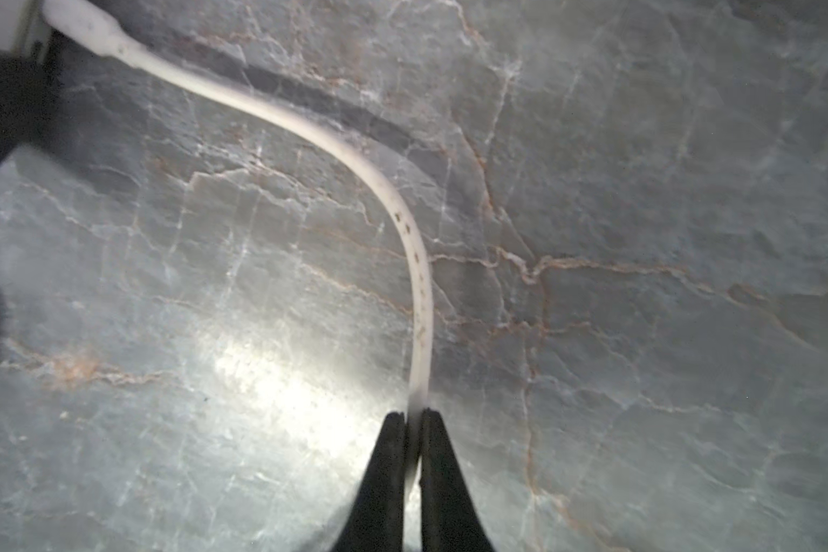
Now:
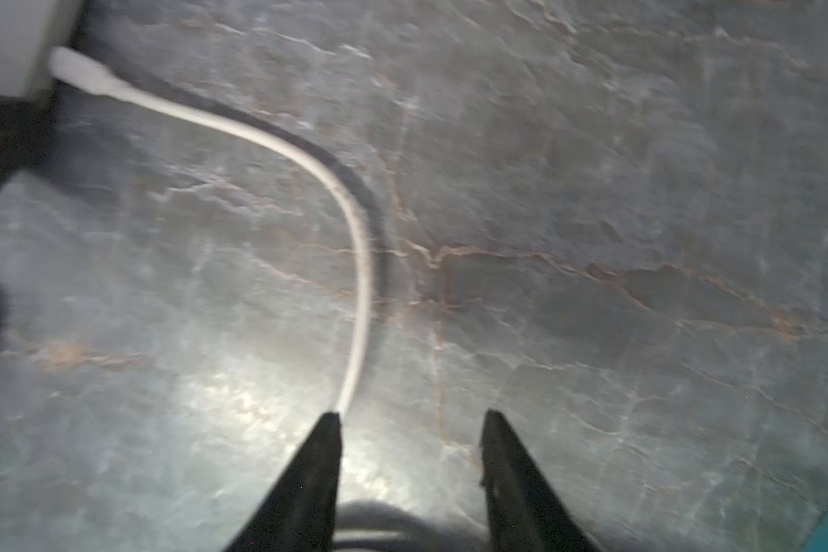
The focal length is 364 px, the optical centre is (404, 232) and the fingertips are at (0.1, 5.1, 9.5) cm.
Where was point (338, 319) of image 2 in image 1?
[406, 341]
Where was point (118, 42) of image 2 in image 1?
out of view
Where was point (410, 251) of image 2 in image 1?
[501, 260]
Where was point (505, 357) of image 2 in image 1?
[614, 395]
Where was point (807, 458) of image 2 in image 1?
out of view
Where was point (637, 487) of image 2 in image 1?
out of view
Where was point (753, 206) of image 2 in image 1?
out of view
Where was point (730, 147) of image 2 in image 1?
out of view
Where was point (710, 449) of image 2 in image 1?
out of view
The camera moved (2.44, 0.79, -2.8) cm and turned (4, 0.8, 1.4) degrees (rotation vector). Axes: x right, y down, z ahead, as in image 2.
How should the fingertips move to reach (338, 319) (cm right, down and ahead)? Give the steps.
In image 1: (406, 341)
Lens distortion: small
Without the rotation = (406, 341) rotated by (-4, -0.8, -1.4) degrees = (404, 369)
Parallax in x = 404 − 338 = 66 px
Pixels from centre = 404 − 404 = 0 px
Depth = (focal length × move right − pixels from centre × move ahead) ÷ parallax = (364 × 2.44 − 0 × (-2.8)) ÷ 66 = (888.16 − 0) ÷ 66 = 888.16 ÷ 66 = 13.5 cm
Right of the camera ≈ -2.5 cm
Down from the camera ≈ 3.0 cm
From the fingertips = (right, down, depth) − fingertips = (-2.5, 3.0, 13.5) − (0.1, 5.1, 9.5) = (-2.6, -2.1, 4.0) cm
Between the fingers? no
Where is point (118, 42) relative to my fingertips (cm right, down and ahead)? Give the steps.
In image 1: out of view, so can't triangulate
Depth ≈ 13.5 cm
Right of the camera ≈ -10.7 cm
Down from the camera ≈ -6.6 cm
From the fingertips = (right, down, depth) − fingertips = (-10.7, -6.6, 13.5) − (0.1, 5.1, 9.5) = (-10.8, -11.7, 4.0) cm
Between the fingers? no
